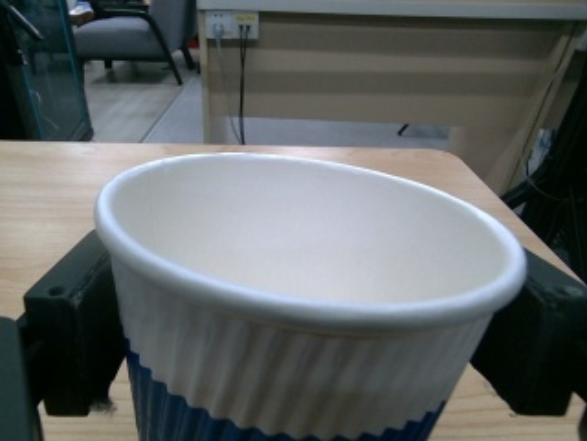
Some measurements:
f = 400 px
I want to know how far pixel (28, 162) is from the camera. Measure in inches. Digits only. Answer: 12.8
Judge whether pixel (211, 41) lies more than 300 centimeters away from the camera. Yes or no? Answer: no
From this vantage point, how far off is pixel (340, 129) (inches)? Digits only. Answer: 90.7
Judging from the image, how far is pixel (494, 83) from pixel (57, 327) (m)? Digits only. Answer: 1.605
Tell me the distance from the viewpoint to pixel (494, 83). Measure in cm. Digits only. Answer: 141.6
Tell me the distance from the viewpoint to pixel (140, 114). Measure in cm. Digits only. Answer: 237.8
